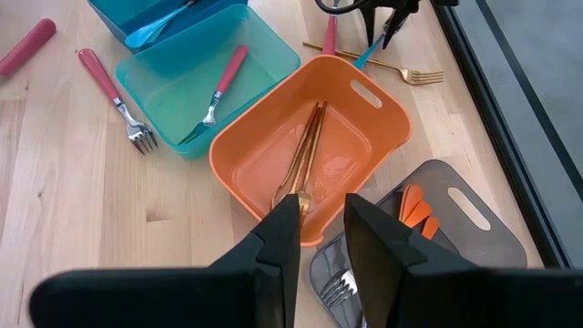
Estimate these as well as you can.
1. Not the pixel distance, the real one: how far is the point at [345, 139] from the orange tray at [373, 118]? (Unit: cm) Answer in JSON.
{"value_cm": 4.7}
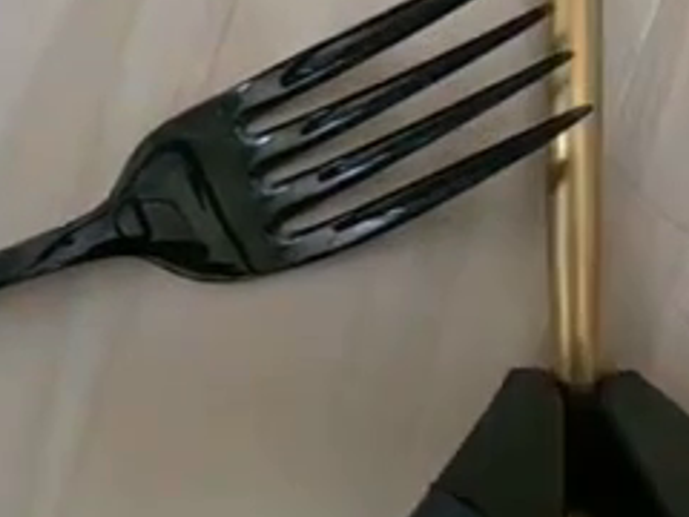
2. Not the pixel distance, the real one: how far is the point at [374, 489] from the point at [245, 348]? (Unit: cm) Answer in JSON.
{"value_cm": 2.1}
